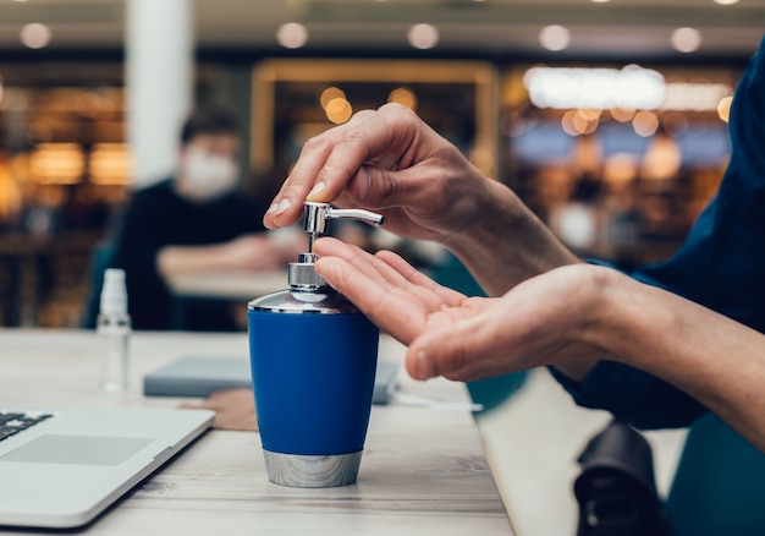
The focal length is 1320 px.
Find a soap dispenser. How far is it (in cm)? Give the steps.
Location: (313, 368)
Opposite edges: (311, 486), (315, 204)
Size in pixels = √((315 - 311)² + (486 - 204)²) = 282 px
True size ≈ 17.1 cm
Distance from the camera = focal length · true size / size in pixels = 1320 · 17.1 / 282 = 80.0 cm
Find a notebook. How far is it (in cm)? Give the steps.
Location: (234, 378)
Opposite edges: (143, 378), (395, 378)
Size in pixels = 395 - 143 = 252 px
True size ≈ 20.9 cm
Distance from the camera = focal length · true size / size in pixels = 1320 · 20.9 / 252 = 109.5 cm
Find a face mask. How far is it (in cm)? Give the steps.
Location: (207, 175)
Opposite edges: (181, 173), (236, 178)
Size in pixels = √((236 - 181)² + (178 - 173)²) = 55 px
True size ≈ 13.5 cm
Distance from the camera = focal length · true size / size in pixels = 1320 · 13.5 / 55 = 324.0 cm
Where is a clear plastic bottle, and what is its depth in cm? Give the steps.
Location: (114, 331)
Opposite edges: (113, 268), (116, 392)
Size in pixels = √((116 - 113)² + (392 - 268)²) = 124 px
True size ≈ 10.7 cm
Distance from the camera = focal length · true size / size in pixels = 1320 · 10.7 / 124 = 113.9 cm
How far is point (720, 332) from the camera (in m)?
0.854
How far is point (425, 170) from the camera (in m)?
1.007
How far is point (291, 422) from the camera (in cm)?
80.2
